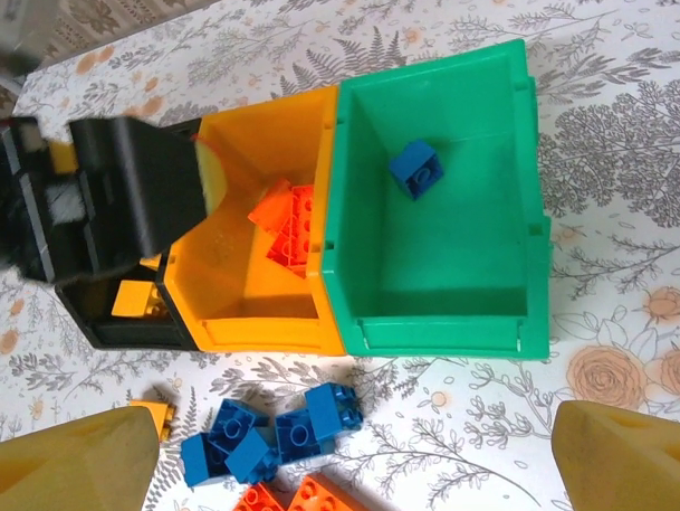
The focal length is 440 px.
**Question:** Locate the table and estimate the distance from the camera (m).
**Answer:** (637, 124), 0.286m

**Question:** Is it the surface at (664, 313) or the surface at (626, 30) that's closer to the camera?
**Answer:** the surface at (664, 313)

